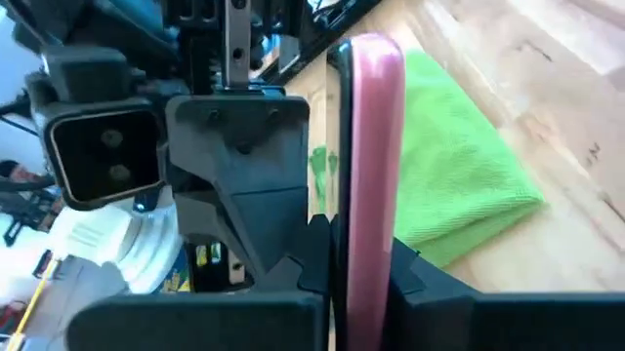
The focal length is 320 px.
Determine whether the point at [175, 249] is positioned at a distance of less than 90 millimetres from the camera.
No.
checking depth order, the point at [66, 167] or the point at [593, 140] nearer the camera?
point at [66, 167]
Based on this photo, what's the distance between the point at [602, 79] and the point at [593, 140] (millimetres)? Just the number.
52
